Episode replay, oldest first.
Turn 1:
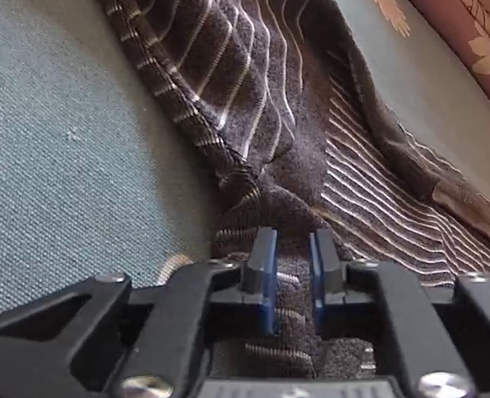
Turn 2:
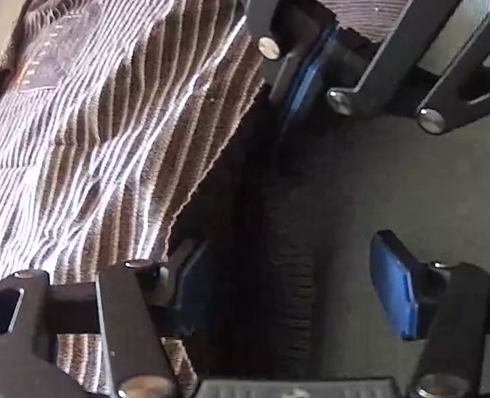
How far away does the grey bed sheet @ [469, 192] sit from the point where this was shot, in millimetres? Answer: ~161 mm.
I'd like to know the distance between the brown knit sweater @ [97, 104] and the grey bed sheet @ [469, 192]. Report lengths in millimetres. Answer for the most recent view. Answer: ~228 mm.
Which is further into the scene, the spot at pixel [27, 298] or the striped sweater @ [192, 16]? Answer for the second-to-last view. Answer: The striped sweater @ [192, 16].
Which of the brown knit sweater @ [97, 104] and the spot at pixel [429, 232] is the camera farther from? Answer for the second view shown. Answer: The brown knit sweater @ [97, 104].
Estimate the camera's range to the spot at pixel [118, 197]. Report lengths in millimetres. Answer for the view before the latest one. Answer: ~171 mm.
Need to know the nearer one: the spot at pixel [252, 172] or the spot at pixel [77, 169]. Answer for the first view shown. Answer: The spot at pixel [77, 169].
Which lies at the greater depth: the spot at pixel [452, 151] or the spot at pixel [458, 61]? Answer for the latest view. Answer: The spot at pixel [452, 151].
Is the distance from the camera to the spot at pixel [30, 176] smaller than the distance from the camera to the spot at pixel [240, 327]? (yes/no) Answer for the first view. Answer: No.
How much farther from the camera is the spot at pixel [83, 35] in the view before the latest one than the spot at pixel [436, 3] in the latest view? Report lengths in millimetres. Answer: 96 mm.
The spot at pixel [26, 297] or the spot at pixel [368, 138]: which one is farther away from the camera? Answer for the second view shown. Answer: The spot at pixel [368, 138].
